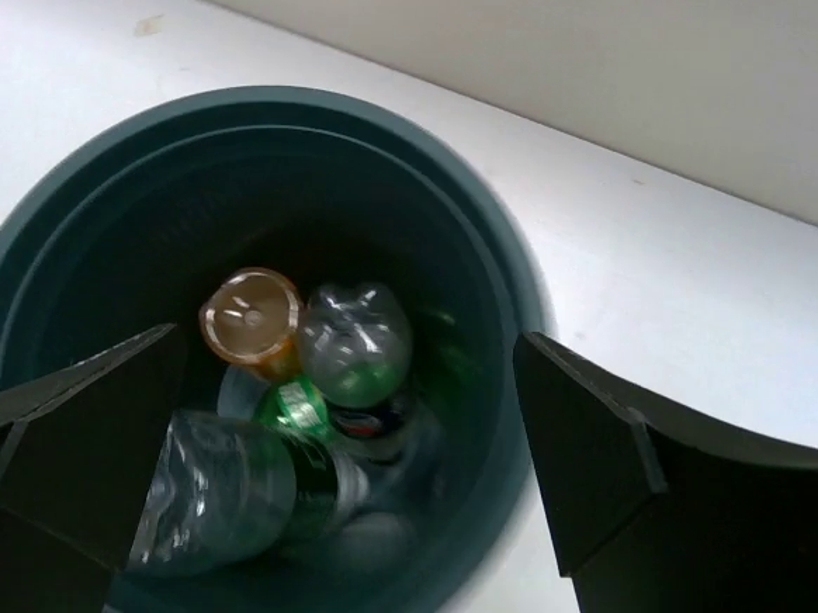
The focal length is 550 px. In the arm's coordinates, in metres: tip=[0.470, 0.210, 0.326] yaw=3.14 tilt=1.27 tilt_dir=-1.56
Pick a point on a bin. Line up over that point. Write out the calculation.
Bin: at (312, 184)
Spot straight below the gripper: (375, 440)
Gap right in the image ≈ -0.031 m
Gap up in the image ≈ 0.123 m
Image right, in the arm's axes = (cos(yaw), sin(yaw)) = (cos(3.14), sin(3.14)) = (-1.000, 0.002)
Image up, in the arm's axes = (-sin(yaw), cos(yaw)) = (-0.002, -1.000)
Move = gap right × image right + gap up × image up = -0.031 × (-1.000, 0.002) + 0.123 × (-0.002, -1.000) = (0.031, -0.123) m
Goal = tip + move = (0.470, 0.210) + (0.031, -0.123) = (0.501, 0.087) m
Distance to move = √(0.031² + (-0.123)²) = 0.127 m
Lined up to begin with (within 0.02 m)? 0.127 ≥ 0.02, so no
